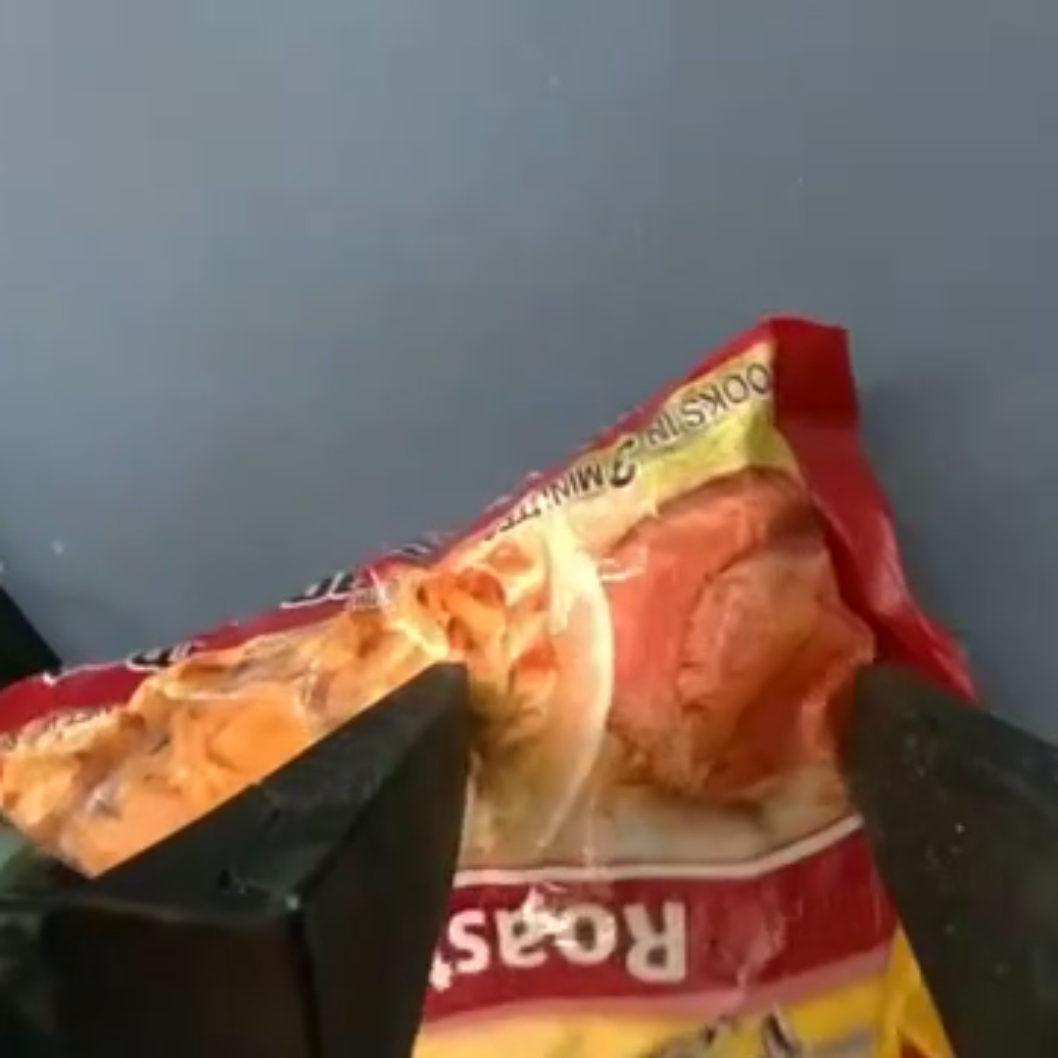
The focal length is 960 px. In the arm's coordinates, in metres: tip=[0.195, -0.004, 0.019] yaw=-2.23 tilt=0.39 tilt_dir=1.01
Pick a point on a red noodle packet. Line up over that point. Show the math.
Red noodle packet: at (653, 662)
Going straight down, the gripper lands at: (663, 704)
Offset right in the image ≈ 0.001 m
Offset up in the image ≈ 0.011 m
Image right, in the arm's axes = (cos(yaw), sin(yaw)) = (cos(-2.23), sin(-2.23)) = (-0.612, -0.790)
Image up, in the arm's axes = (-sin(yaw), cos(yaw)) = (0.790, -0.612)
Move = offset right · image right + offset up · image up = 0.001 · (-0.612, -0.790) + 0.011 · (0.790, -0.612) = (0.008, -0.008) m
New position = tip + move = (0.195, -0.004) + (0.008, -0.008) = (0.203, -0.012) m
Length of the move = √(0.008² + (-0.008)²) = 0.011 m
Lined up to begin with (within 0.02 m)? 0.011 < 0.02, so yes
